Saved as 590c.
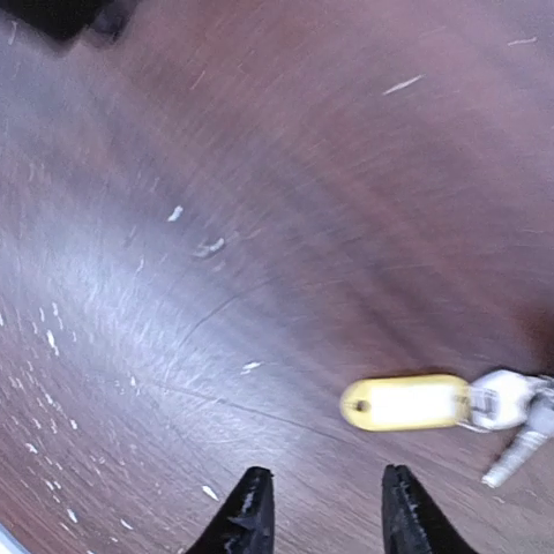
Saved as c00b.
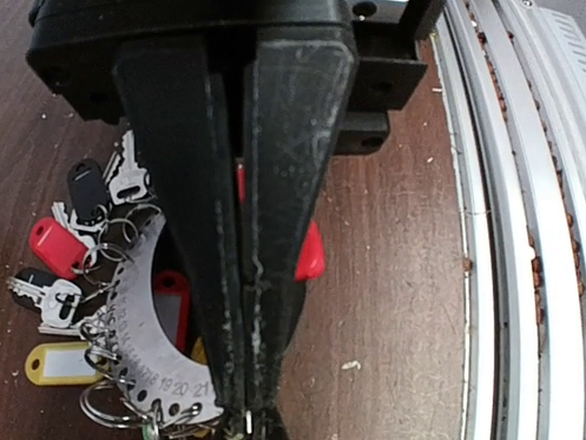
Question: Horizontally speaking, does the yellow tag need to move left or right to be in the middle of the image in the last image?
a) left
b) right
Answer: b

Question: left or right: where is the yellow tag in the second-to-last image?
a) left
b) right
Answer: b

